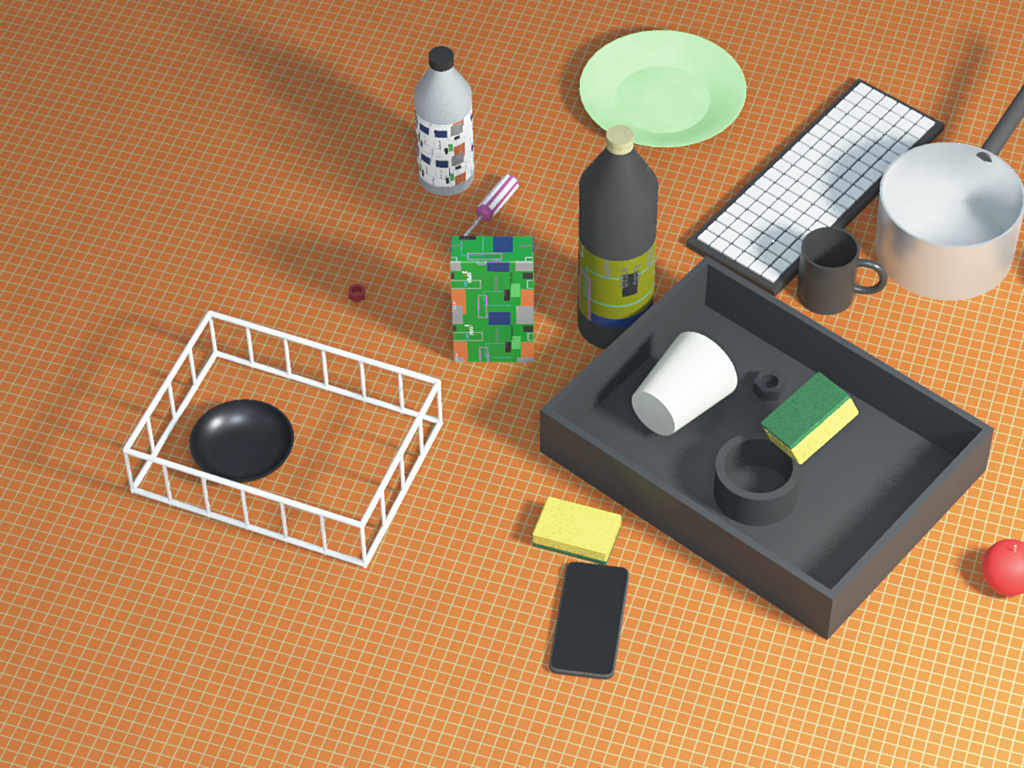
Input: What is the distance between the camera and point (x=7, y=220)?
Output: 3.37 meters
Input: camera to the pot at (x=951, y=215) distance pls
Output: 3.35 meters
Input: Please tell me the depth of the cup at (x=684, y=384) as seen from the camera.
Output: 3.09 meters
Input: Between the screwdriver at (x=495, y=199) and the pot at (x=951, y=215), what's the distance?
Output: 0.55 meters
